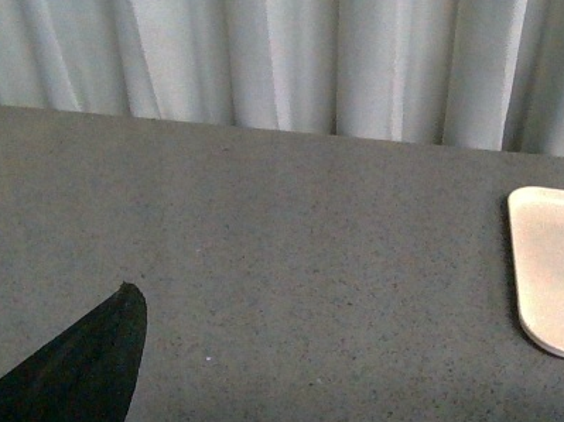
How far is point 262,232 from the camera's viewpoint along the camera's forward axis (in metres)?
0.533

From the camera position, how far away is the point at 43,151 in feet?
2.249

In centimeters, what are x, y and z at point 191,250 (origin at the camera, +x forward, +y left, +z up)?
(51.0, 7.9, -3.5)

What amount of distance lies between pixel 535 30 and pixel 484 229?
24.9cm

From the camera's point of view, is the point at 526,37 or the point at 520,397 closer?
the point at 520,397

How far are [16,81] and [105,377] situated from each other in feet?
2.639

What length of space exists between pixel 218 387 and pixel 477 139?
0.463 metres

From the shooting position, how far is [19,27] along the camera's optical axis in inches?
28.90

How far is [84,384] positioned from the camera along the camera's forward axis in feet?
0.267

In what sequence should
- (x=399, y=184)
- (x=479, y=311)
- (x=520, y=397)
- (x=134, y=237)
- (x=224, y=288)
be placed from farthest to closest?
(x=399, y=184) > (x=134, y=237) > (x=224, y=288) > (x=479, y=311) > (x=520, y=397)

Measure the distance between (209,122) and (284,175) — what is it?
0.199 meters

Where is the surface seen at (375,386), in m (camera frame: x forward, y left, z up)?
(0.376, -0.062, -0.116)

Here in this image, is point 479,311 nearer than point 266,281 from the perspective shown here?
Yes

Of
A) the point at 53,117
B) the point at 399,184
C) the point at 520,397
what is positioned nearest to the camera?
the point at 520,397

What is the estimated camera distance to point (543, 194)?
1.881ft

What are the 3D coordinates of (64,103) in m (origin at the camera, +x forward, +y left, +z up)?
(0.787, 0.298, 0.148)

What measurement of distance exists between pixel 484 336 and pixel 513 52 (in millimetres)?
350

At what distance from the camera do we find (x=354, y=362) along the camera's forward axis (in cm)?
39.4

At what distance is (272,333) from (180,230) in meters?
0.163

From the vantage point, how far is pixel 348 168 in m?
0.641

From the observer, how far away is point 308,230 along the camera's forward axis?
534mm

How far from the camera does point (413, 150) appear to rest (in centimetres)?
68.5
